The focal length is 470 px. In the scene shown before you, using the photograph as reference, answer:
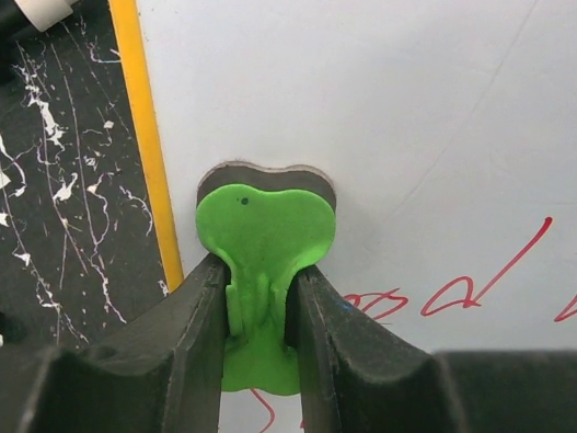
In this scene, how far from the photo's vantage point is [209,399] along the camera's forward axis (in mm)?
101

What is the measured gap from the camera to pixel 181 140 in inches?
4.70

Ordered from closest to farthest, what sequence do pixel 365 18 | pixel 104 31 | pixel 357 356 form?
1. pixel 357 356
2. pixel 365 18
3. pixel 104 31

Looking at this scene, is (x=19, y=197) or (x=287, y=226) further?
(x=19, y=197)

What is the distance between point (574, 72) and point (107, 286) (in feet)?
0.81

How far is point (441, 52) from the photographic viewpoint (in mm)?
111

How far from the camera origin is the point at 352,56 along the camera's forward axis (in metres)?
0.11

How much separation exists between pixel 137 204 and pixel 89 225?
0.03 meters

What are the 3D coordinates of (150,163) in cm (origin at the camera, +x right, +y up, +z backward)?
(-3.7, 1.4, -12.3)

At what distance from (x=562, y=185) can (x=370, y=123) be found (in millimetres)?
57

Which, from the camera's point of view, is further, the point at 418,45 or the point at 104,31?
the point at 104,31

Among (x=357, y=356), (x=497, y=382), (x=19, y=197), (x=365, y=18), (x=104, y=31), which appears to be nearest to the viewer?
(x=497, y=382)

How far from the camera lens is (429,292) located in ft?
0.51

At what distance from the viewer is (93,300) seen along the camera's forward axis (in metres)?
0.27

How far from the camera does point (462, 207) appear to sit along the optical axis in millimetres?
135

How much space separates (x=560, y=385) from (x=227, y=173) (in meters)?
0.09

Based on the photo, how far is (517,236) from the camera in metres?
0.14

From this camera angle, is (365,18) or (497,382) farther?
(365,18)

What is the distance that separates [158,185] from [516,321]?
124 mm

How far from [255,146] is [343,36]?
0.111 ft

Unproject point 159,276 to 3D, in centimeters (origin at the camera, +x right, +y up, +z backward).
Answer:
(-7.6, -3.5, -27.4)

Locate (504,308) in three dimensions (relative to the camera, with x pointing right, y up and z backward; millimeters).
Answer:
(70, -30, -157)

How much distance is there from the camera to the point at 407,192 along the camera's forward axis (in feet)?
0.44
